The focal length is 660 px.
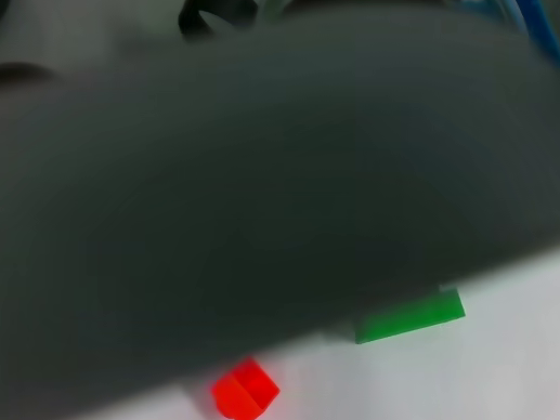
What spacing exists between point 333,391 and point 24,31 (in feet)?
0.504

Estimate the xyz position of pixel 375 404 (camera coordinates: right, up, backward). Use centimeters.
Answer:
(3.0, -6.2, -20.8)

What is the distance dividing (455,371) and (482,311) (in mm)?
22

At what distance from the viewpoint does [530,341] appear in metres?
0.218

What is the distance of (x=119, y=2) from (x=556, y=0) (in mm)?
156

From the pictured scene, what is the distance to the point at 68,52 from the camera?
0.220 meters

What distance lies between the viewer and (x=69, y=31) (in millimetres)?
221

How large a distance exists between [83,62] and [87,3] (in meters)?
0.021

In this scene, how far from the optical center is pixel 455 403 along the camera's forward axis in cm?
21.1

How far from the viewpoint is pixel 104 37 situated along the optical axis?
222mm

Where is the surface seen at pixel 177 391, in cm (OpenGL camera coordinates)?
(-3.2, -5.6, -20.2)

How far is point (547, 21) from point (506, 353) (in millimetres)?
120

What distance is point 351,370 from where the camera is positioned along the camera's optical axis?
0.209 meters

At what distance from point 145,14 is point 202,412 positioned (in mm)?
132

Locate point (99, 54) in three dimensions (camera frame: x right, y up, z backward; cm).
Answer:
(-6.0, 5.1, -22.1)

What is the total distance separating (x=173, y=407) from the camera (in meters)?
0.201

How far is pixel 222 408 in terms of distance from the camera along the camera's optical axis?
194mm

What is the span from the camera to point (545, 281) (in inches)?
8.79
